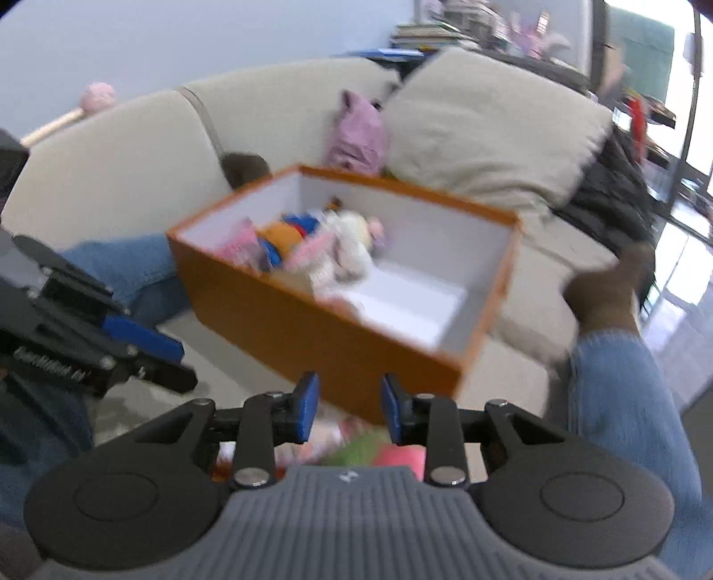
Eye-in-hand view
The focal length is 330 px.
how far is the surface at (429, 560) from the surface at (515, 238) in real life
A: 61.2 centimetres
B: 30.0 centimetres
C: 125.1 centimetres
B
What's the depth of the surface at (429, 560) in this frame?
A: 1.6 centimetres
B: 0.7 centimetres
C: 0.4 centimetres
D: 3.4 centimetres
D
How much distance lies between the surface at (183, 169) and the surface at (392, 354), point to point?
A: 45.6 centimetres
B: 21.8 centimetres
A
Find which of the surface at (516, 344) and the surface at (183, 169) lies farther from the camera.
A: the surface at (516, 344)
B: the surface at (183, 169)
B
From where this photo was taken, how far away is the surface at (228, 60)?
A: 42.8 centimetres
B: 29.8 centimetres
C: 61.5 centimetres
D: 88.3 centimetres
C
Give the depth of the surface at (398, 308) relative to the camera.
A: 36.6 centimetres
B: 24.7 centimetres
A
